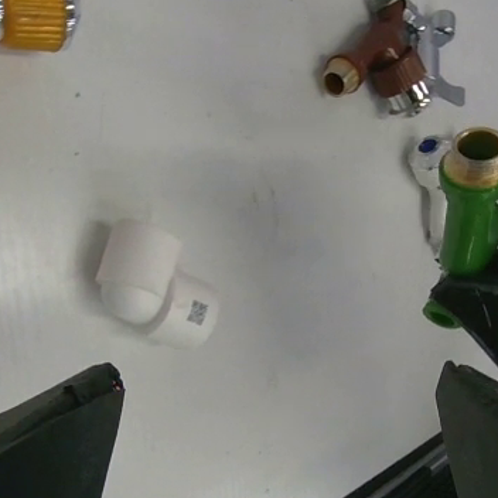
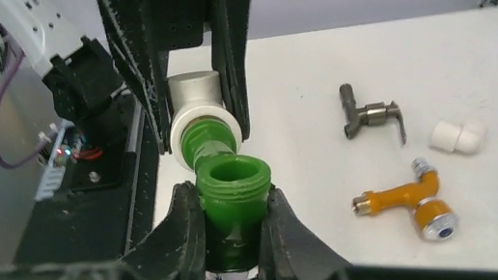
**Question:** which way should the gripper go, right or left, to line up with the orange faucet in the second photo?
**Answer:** Right.

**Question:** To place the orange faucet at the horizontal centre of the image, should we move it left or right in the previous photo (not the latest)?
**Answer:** Right.

